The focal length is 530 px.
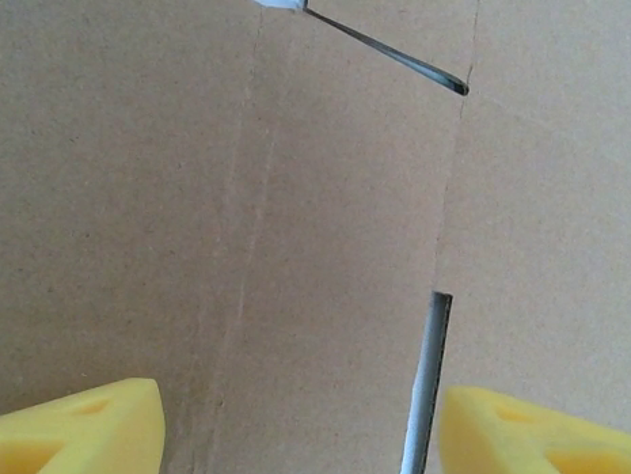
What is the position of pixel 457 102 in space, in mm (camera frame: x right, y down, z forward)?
(37, -34, 138)

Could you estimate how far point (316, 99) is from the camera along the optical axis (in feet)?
0.376

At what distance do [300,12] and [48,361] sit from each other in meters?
0.084

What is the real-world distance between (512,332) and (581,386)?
0.037m

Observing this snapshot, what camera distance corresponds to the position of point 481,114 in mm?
142

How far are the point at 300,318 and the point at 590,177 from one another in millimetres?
112

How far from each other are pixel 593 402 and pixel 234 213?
0.435 ft

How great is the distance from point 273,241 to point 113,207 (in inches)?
1.26

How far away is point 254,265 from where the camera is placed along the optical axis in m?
0.105

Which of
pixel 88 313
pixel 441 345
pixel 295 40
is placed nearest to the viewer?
pixel 88 313

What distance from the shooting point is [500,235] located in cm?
14.5

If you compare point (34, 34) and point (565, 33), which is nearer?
point (34, 34)

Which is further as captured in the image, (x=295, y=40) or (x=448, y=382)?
(x=448, y=382)

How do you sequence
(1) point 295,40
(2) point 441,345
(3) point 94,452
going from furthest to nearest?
(2) point 441,345 > (1) point 295,40 > (3) point 94,452

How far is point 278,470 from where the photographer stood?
0.107m

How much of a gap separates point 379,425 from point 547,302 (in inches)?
2.64

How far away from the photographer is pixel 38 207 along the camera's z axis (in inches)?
3.31

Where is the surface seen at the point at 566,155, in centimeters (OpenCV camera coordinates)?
(7.5, -2.4, 16.2)

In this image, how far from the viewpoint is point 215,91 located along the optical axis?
0.335 feet

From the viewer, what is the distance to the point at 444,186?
0.134 meters

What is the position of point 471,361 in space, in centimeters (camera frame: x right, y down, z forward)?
(4.0, 3.2, 13.8)

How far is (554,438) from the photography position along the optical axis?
7.2 centimetres

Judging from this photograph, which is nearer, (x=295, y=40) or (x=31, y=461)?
(x=31, y=461)
